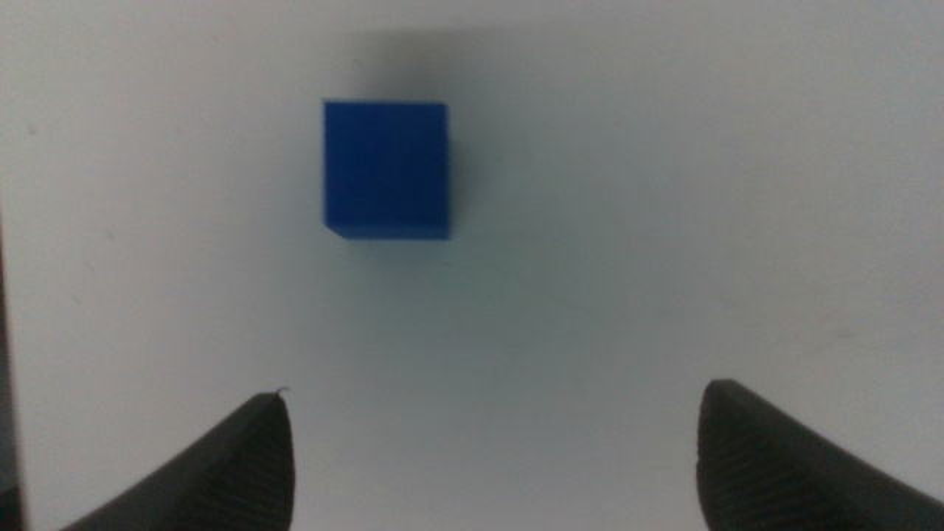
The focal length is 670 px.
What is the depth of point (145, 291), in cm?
30.7
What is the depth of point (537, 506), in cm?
30.7
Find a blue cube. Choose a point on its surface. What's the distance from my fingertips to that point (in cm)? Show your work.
Where the fingertips would meet: at (493, 439), depth ~ 11.9 cm
Blue cube: at (387, 168), depth ~ 26.1 cm
Forward = object depth - fingertip depth = 26.1 - 11.9 = 14.2 cm
Right of the fingertips ~ -3.7 cm
Down from the fingertips ~ -6.9 cm
Distance = sqrt(forward**2 + right**2 + down**2) = sqrt(14.2**2 + (-3.7)**2 + (-6.9)**2) = 16.2 cm
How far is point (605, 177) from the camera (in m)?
0.315
